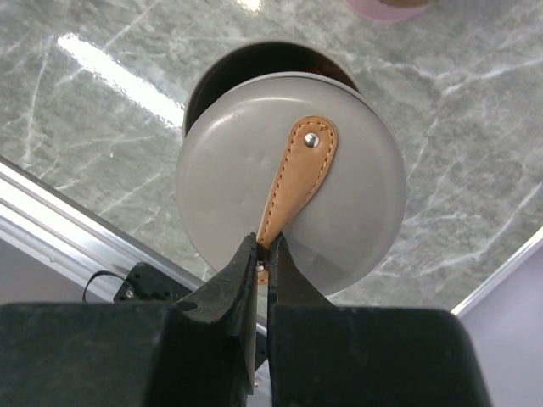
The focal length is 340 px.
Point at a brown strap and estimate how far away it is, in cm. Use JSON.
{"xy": [304, 165], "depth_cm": 13.2}
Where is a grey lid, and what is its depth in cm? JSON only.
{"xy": [340, 236], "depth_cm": 14.6}
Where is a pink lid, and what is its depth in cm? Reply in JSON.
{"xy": [391, 16], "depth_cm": 27.7}
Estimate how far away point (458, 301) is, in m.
0.392
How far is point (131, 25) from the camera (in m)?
0.312
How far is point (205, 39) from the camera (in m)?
0.312
